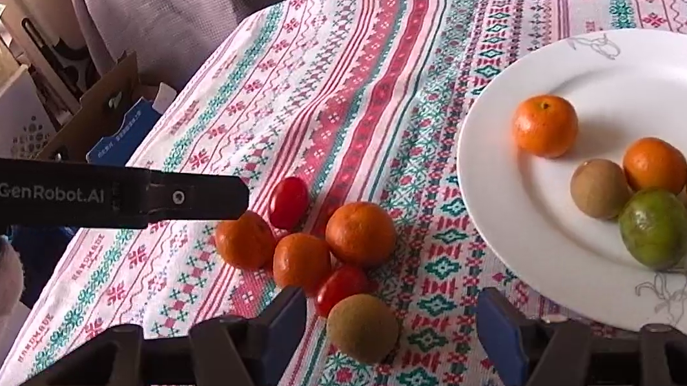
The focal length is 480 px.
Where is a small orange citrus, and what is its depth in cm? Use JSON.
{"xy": [361, 232], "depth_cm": 21.1}
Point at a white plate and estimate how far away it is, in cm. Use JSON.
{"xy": [629, 82], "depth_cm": 25.3}
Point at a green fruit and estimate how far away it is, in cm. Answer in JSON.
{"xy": [655, 223], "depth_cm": 16.2}
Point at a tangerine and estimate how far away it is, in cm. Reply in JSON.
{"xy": [651, 164], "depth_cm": 18.3}
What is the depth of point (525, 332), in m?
0.09
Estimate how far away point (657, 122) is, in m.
0.23
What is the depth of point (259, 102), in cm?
35.8
